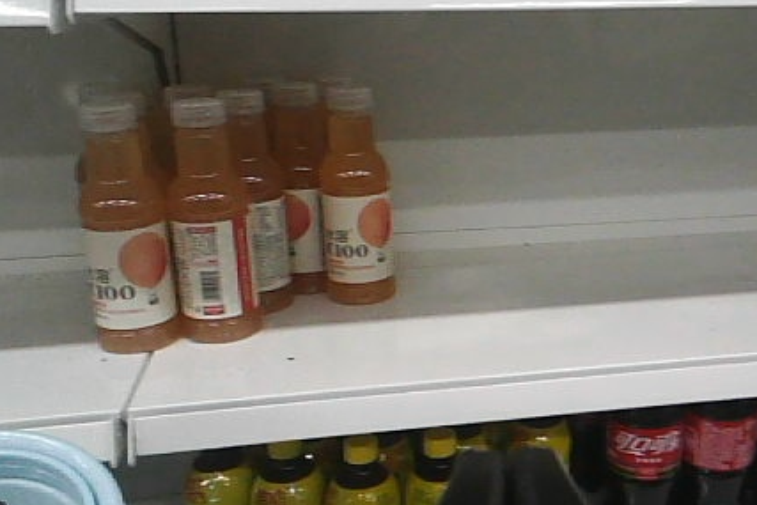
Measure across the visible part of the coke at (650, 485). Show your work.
True size ≈ 5.9 cm
Edges: (612, 485), (671, 485)
Size in pixels = 671 - 612 = 59 px
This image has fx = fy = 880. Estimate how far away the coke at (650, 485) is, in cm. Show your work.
Depth = focal length · true size / size in pixels = 880 · 5.9 / 59 = 88.0 cm
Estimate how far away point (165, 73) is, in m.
0.86
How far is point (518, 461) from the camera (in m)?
0.11
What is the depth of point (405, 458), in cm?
79.1
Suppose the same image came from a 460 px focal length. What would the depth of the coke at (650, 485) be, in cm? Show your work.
Depth = focal length · true size / size in pixels = 460 · 5.9 / 59 = 46.0 cm
